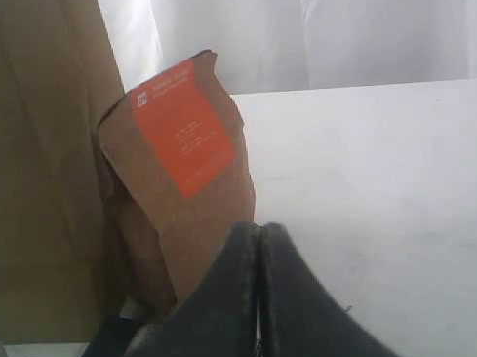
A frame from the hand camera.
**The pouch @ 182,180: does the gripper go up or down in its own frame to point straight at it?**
Down

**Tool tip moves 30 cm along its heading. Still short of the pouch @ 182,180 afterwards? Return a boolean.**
False

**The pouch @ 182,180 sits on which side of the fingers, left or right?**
left

